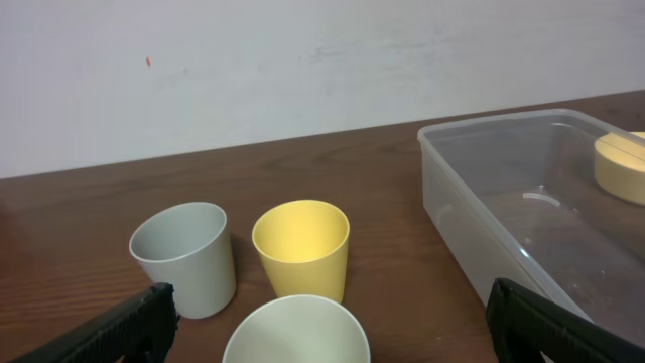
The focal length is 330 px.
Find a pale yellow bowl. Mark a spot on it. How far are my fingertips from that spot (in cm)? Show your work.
Where the fingertips would meet: pixel (321, 298), depth ≈ 9.5 cm
Pale yellow bowl: pixel (619, 169), depth ≈ 30.2 cm
Ahead = object depth − fingertip depth = 30.2 − 9.5 = 20.7 cm
Right of the fingertips ≈ 27.5 cm
Down from the fingertips ≈ -4.5 cm
Total distance = √(ahead² + right² + down²) = √(20.7² + 27.5² + (-4.5)²) = 34.7 cm
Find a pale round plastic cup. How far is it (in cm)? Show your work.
Pixel: (179, 242)
Edges: (161, 211), (229, 300)
Apparent size = √((229 − 161)² + (300 − 211)²) = 112 px
True size ≈ 10.1 cm
Depth = focal length × true size / apparent size = 330 × 10.1 / 112 = 29.8 cm
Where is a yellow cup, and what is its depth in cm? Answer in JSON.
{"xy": [300, 231], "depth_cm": 29.9}
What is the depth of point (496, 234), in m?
0.226
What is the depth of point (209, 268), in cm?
26.3
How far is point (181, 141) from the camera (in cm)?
57.5
